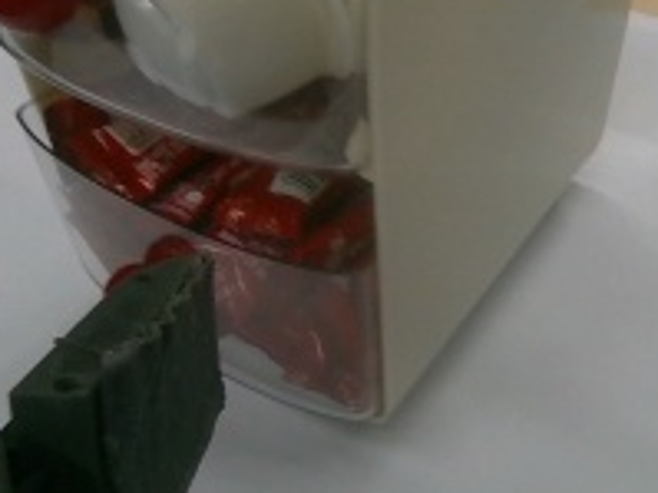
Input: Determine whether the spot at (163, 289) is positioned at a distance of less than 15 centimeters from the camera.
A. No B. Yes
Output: B
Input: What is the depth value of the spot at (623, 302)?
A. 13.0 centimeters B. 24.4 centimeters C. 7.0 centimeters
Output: B
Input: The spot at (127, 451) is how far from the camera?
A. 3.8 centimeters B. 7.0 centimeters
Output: B
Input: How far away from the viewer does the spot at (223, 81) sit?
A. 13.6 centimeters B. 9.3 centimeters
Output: A
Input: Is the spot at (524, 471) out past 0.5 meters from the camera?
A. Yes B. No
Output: B
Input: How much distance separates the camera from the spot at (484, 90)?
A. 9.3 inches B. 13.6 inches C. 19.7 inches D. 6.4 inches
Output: D
